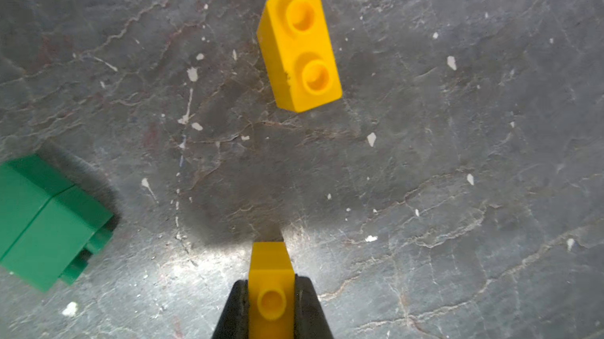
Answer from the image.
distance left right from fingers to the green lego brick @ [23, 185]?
89 mm to the left

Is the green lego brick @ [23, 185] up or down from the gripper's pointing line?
up

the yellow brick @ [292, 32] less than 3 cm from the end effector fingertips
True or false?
false

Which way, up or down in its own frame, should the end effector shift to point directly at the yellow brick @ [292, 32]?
up

